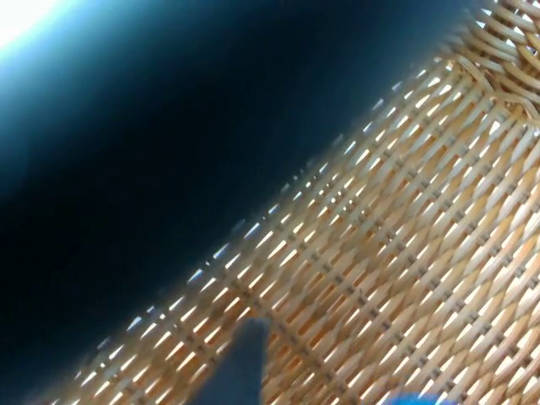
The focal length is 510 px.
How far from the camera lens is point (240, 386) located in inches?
3.33

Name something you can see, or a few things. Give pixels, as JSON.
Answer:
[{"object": "ball", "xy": [126, 169]}, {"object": "weave", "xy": [405, 254]}]
